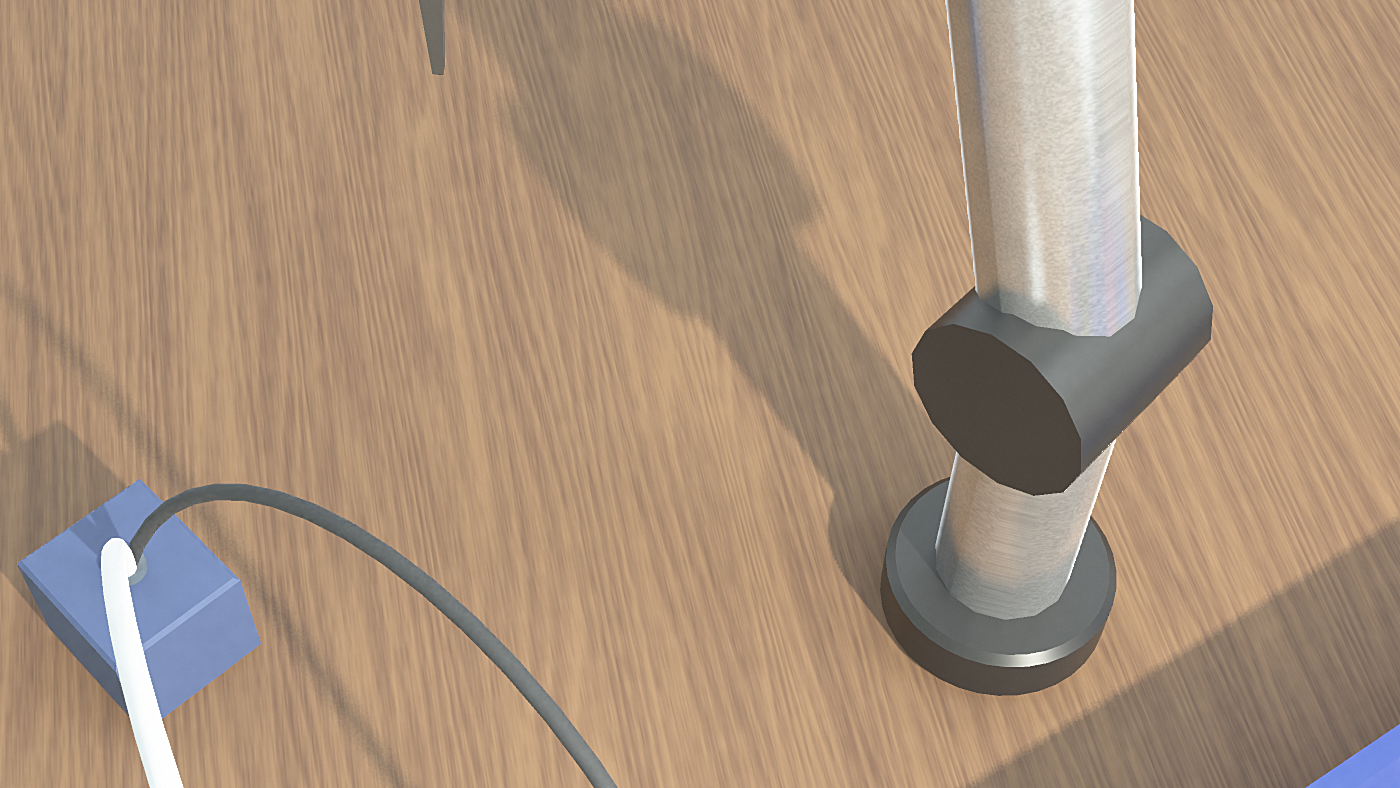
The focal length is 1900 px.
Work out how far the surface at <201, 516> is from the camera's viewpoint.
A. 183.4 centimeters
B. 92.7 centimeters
B
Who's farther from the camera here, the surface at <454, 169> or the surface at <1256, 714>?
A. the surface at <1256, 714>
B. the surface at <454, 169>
B
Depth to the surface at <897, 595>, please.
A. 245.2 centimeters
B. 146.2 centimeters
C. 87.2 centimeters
C
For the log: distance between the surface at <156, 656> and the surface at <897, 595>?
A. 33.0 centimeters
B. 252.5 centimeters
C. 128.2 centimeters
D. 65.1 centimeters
A
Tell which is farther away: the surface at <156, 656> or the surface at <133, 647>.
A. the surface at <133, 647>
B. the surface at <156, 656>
B
